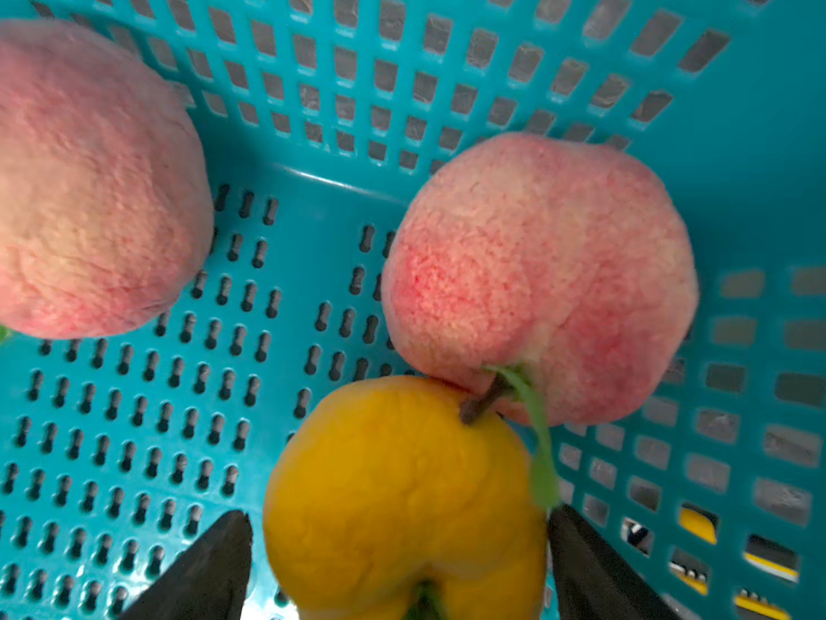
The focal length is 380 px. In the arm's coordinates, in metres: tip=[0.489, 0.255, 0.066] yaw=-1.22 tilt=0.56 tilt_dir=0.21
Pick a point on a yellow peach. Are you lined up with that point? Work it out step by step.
Yellow peach: at (403, 498)
Where the gripper would land: (400, 543)
Offset right in the picture ≈ -0.001 m
Offset up in the picture ≈ 0.016 m
Picture right, in the arm's axes = (cos(yaw), sin(yaw)) = (cos(-1.22), sin(-1.22)) = (0.344, -0.939)
Picture up, in the arm's axes = (-sin(yaw), cos(yaw)) = (0.939, 0.344)
Move = offset right × picture right + offset up × picture up = -0.001 × (0.344, -0.939) + 0.016 × (0.939, 0.344) = (0.015, 0.006) m
Target = tip + move = (0.489, 0.255) + (0.015, 0.006) = (0.504, 0.261) m
Distance to move = √(0.015² + 0.006²) = 0.016 m
Lined up (within 0.02 m)? 0.016 < 0.02, so yes
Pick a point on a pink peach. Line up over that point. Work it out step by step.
Pink peach: at (538, 275)
Where the gripper would land: (400, 543)
Offset right in the picture ≈ 0.026 m
Offset up in the picture ≈ 0.059 m
Picture right, in the arm's axes = (cos(yaw), sin(yaw)) = (cos(-1.22), sin(-1.22)) = (0.344, -0.939)
Picture up, in the arm's axes = (-sin(yaw), cos(yaw)) = (0.939, 0.344)
Move = offset right × picture right + offset up × picture up = 0.026 × (0.344, -0.939) + 0.059 × (0.939, 0.344) = (0.064, -0.004) m
Target = tip + move = (0.489, 0.255) + (0.064, -0.004) = (0.553, 0.251) m
Distance to move = √(0.064² + (-0.004)²) = 0.064 m
Lined up to begin with (within 0.02 m)? 0.064 ≥ 0.02, so no
